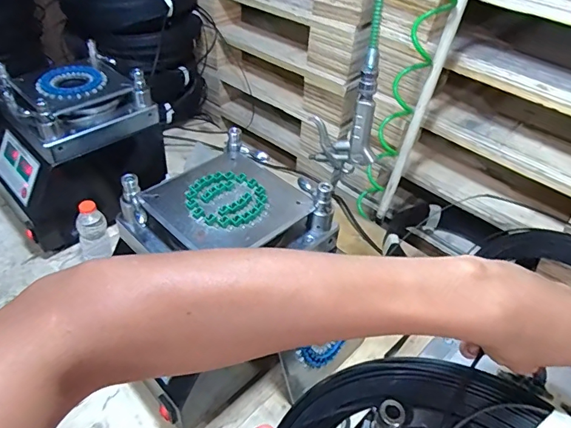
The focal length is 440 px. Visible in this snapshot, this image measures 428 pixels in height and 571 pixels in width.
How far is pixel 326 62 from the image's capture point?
994mm

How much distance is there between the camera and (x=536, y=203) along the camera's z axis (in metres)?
0.924

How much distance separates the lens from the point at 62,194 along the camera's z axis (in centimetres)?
82.2

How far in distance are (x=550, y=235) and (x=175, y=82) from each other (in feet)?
2.943

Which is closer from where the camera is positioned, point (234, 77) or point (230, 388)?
point (230, 388)

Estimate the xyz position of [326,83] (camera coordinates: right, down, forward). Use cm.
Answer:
(9.3, -30.5, 101.9)

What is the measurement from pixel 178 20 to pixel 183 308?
1.021 meters

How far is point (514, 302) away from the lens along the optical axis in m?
0.280

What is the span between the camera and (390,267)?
11.00 inches

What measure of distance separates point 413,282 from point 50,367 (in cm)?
20.5

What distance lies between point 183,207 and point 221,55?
0.863 meters

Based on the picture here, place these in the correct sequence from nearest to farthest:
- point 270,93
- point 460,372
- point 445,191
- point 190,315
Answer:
point 190,315 < point 460,372 < point 445,191 < point 270,93

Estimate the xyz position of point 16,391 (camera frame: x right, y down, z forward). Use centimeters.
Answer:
(-12.0, 7.9, 19.0)

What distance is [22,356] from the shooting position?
0.197 m

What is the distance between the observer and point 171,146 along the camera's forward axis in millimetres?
1116

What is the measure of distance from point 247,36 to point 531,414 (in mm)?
1152

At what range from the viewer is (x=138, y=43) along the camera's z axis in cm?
102.3

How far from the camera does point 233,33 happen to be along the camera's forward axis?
1.203 m

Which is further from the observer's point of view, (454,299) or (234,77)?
(234,77)

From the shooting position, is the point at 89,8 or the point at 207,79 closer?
the point at 89,8

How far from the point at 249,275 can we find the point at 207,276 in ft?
0.076

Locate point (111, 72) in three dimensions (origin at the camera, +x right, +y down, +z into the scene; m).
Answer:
(-0.374, -0.305, 0.916)

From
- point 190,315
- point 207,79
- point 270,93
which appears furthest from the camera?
point 207,79
